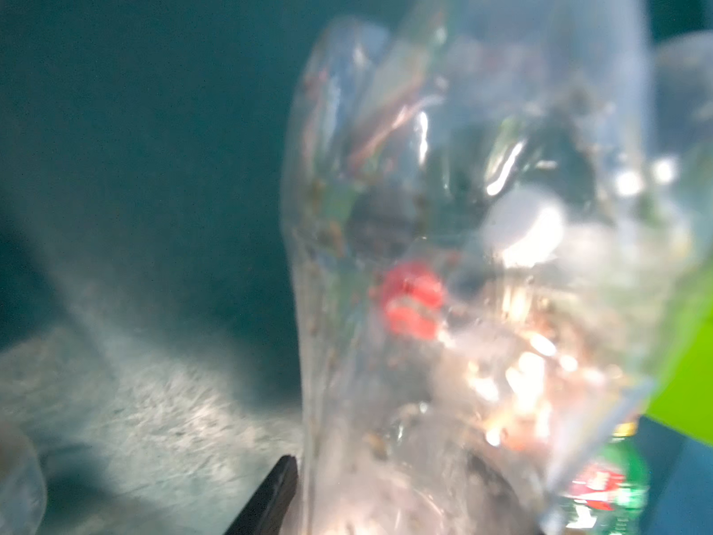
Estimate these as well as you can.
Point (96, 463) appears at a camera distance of thirteen centimetres.
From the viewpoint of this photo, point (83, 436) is twelve centimetres away.
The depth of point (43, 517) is twelve centimetres.
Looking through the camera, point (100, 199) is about twelve centimetres away.
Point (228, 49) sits thirteen centimetres from the camera.
